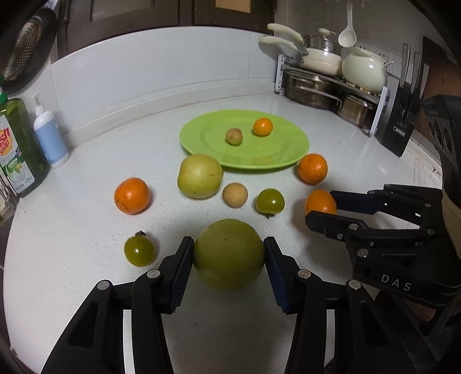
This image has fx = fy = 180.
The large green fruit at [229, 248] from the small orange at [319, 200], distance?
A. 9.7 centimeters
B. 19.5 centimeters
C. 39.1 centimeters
A.
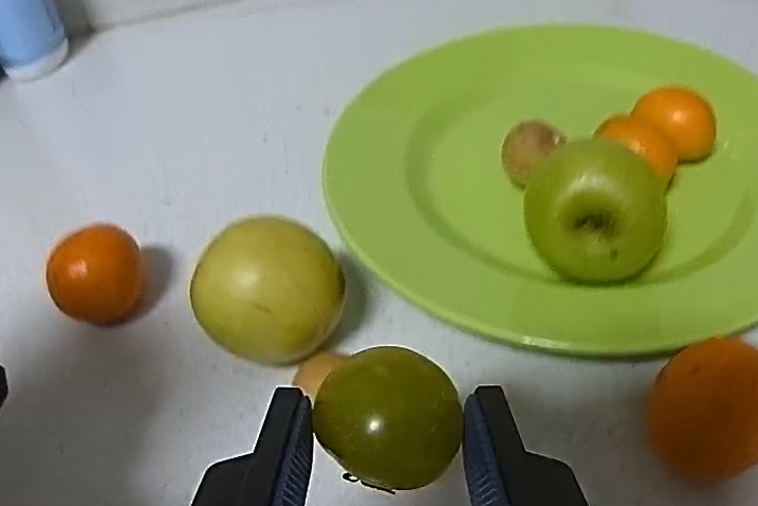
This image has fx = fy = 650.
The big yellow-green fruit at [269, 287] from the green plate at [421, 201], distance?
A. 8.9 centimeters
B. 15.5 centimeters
A.
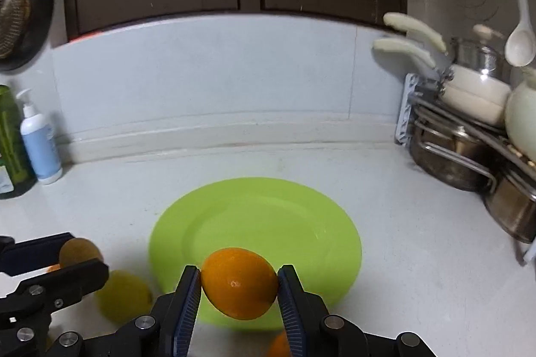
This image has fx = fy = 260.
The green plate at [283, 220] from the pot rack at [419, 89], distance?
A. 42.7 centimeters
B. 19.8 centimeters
A.
